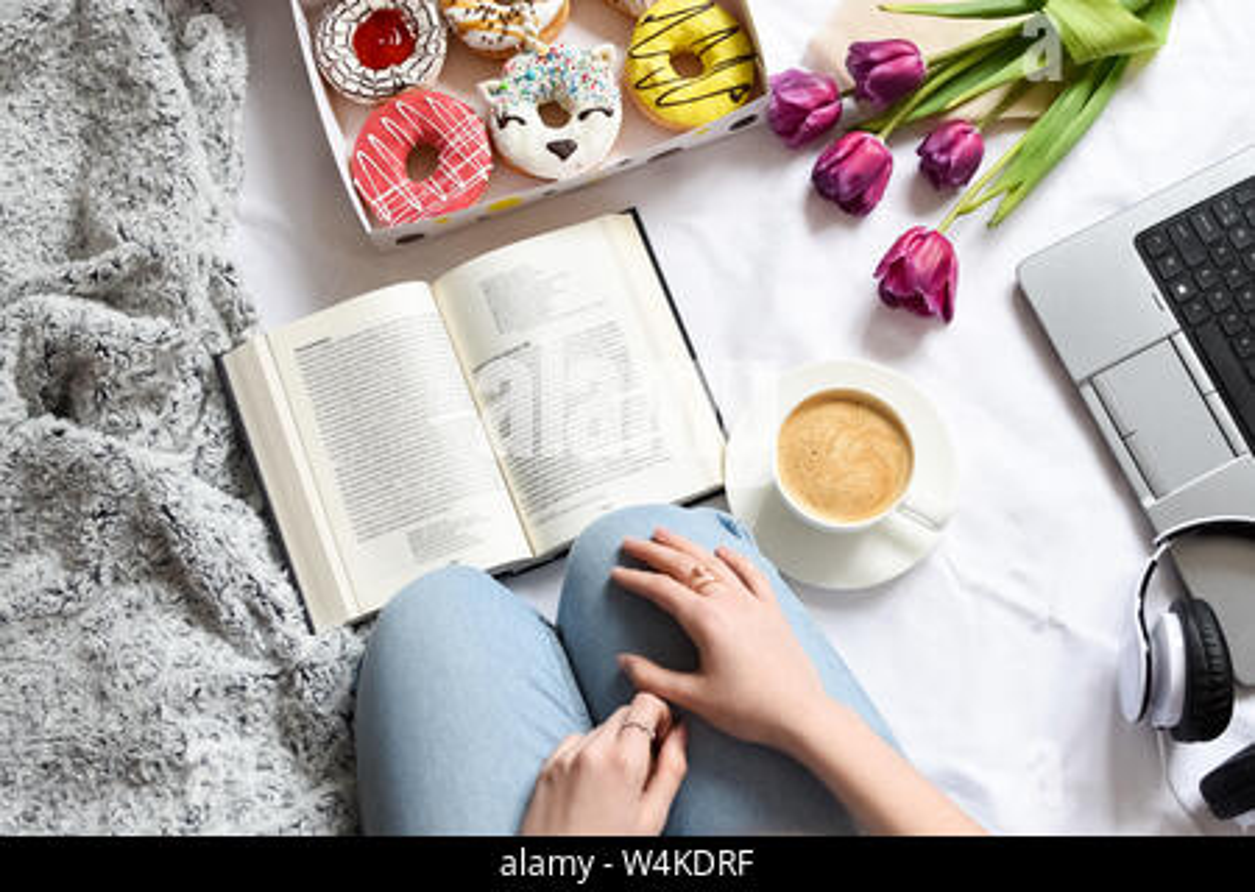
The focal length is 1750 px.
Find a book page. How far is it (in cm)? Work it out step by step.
Location: (581, 377)
Edge pixels: (522, 243), (637, 503)
Size in pixels = √((637 − 522)² + (503 − 243)²) = 284 px
Physical size ≈ 18.6 cm
Depth = focal length × physical size / size in pixels = 1750 × 18.6 / 284 = 114.6 cm
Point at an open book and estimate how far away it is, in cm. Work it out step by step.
Location: (472, 413)
Edge pixels: (266, 486), (684, 341)
Size in pixels = √((684 − 266)² + (486 − 341)²) = 442 px
Physical size ≈ 28.7 cm
Depth = focal length × physical size / size in pixels = 1750 × 28.7 / 442 = 113.6 cm
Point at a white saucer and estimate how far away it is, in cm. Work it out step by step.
Location: (840, 547)
Edge pixels: (726, 458), (952, 511)
Size in pixels = √((952 − 726)² + (511 − 458)²) = 232 px
Physical size ≈ 15.0 cm
Depth = focal length × physical size / size in pixels = 1750 × 15.0 / 232 = 113.1 cm
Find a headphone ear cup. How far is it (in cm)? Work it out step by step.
Location: (1203, 675)
Edge pixels: (1197, 600), (1206, 740)
Size in pixels = √((1206 − 1197)² + (740 − 600)²) = 140 px
Physical size ≈ 8.4 cm
Depth = focal length × physical size / size in pixels = 1750 × 8.4 / 140 = 105.0 cm
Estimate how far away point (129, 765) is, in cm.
103.6
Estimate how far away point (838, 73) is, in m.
1.187
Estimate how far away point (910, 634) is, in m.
1.137
